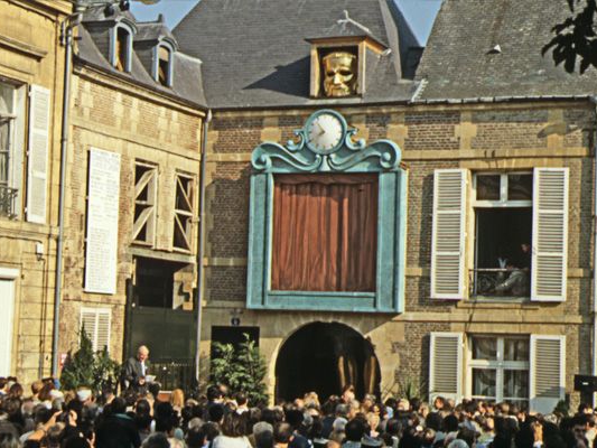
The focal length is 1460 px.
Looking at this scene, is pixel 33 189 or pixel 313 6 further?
pixel 313 6

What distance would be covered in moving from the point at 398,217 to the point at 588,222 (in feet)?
10.6

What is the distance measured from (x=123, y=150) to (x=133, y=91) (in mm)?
1045

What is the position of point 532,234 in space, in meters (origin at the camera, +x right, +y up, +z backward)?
(3.90, -0.18, -24.27)

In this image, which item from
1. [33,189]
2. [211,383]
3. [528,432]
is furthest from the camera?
[211,383]

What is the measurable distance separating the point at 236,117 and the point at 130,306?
4353mm

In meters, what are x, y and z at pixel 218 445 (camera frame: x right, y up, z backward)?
(-0.58, -1.62, -10.72)

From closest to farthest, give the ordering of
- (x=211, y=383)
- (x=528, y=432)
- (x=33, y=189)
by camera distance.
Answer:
(x=528, y=432) → (x=33, y=189) → (x=211, y=383)

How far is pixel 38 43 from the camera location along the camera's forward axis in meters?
22.2

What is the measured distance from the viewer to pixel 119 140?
961 inches

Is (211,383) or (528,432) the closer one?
(528,432)

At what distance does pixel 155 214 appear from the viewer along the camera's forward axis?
996 inches

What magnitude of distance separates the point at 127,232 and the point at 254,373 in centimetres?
345

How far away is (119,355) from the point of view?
2440 centimetres

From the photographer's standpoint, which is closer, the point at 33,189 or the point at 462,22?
the point at 33,189

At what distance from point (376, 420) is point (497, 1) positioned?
1402cm

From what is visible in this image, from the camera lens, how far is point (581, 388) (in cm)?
2307

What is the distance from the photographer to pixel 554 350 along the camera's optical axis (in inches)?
945

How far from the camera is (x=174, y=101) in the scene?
25.9 metres

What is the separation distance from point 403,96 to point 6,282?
800cm

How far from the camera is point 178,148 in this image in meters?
26.1

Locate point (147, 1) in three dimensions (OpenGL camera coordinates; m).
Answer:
(-2.76, 4.05, -26.62)

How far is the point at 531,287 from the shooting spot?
79.4 ft
